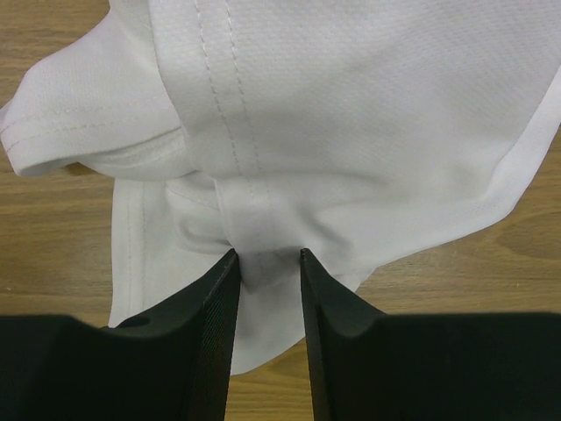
The surface at 428,181 appears at a camera distance of 13.3cm.
The depth of the surface at 465,371 is 3.1cm.
The photo places the surface at 133,303 at a depth of 17.2cm.
In this image, the depth of the surface at 477,203 is roughly 15.0cm.
The surface at 45,167 has a depth from the camera of 12.9cm.
Measured from the camera, the surface at 223,267 is 12.0cm away.
The depth of the surface at 407,82 is 9.8cm.
A straight line from the surface at 477,203 to the surface at 428,181 would be 3.4cm long.
